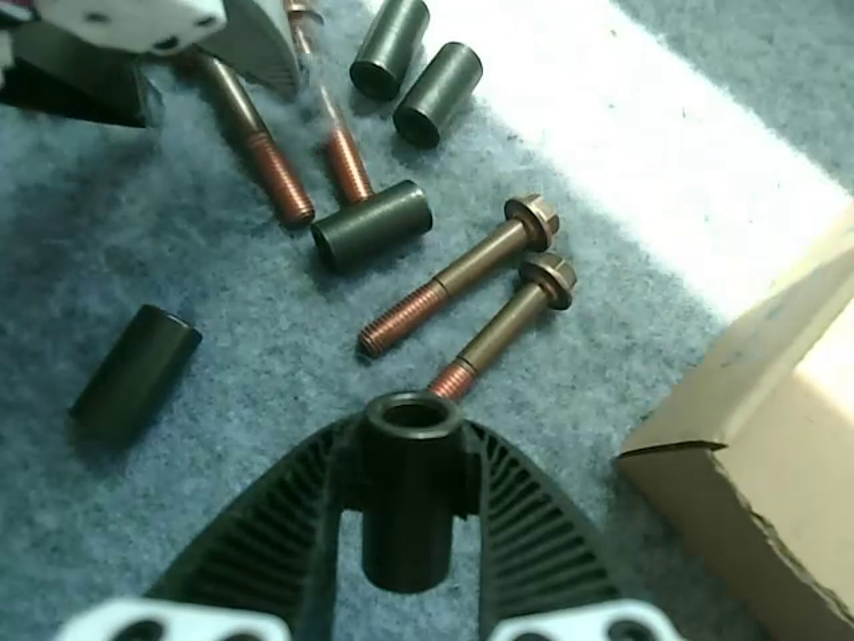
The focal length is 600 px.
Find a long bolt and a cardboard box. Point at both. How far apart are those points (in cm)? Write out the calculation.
Long bolt: at (531, 223), depth: about 19.1 cm
Cardboard box: at (742, 457), depth: about 19.4 cm
Offset across the image: about 10.1 cm
Depth offset = 19.4 - 19.1 = 0.3 cm
Total distance = sqrt(offset across the image^2 + depth offset^2) = sqrt(10.1^2 + 0.3^2) = 10.1 cm
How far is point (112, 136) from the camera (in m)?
0.187
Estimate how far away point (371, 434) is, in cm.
11.2
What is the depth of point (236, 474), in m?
0.166
